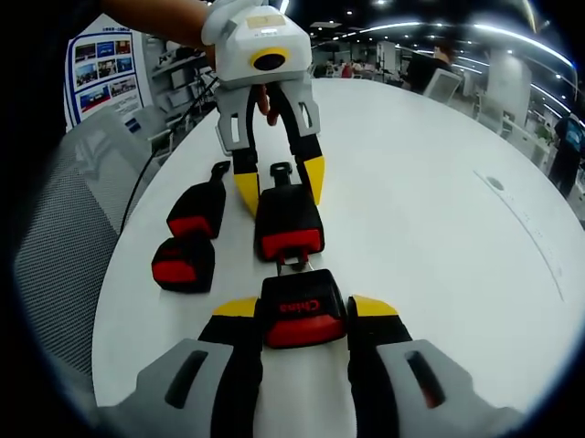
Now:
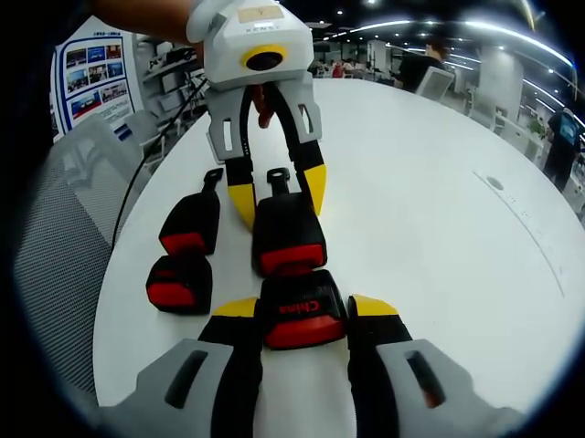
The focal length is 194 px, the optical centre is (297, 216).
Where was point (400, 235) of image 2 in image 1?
[396, 227]
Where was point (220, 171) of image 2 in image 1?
[227, 163]
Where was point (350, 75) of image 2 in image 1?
[359, 75]
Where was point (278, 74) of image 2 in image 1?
[282, 74]
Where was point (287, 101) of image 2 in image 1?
[288, 99]
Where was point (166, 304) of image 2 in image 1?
[170, 280]
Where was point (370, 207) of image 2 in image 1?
[368, 199]
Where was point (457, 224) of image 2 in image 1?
[454, 220]
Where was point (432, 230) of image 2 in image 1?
[428, 223]
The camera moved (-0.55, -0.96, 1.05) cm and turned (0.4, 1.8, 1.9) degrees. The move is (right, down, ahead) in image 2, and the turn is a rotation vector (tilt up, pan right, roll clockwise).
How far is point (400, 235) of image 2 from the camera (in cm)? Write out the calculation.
Match in image 1: (396, 227)
Lens distortion: too large to triangulate
Depth ≈ 15.7 cm
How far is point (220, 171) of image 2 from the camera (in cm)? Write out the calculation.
Match in image 1: (227, 163)
Lens distortion: too large to triangulate
Depth ≈ 25.6 cm
